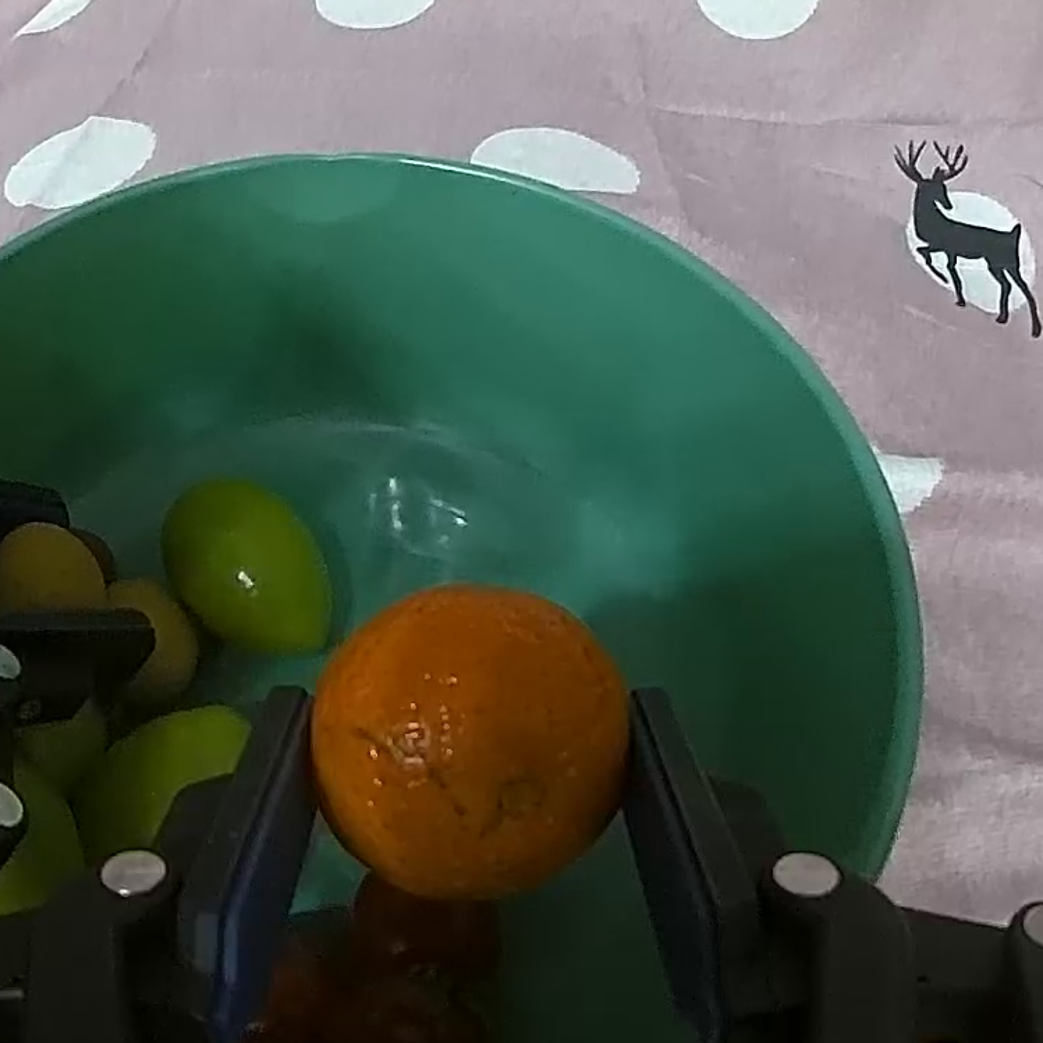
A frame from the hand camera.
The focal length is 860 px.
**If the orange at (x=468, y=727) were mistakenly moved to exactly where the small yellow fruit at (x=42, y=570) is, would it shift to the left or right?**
Left

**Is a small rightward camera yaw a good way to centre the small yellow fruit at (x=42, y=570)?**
No

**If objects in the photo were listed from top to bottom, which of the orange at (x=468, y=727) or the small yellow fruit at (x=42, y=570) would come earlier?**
The small yellow fruit

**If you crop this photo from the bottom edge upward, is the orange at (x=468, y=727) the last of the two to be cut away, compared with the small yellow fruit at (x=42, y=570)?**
No

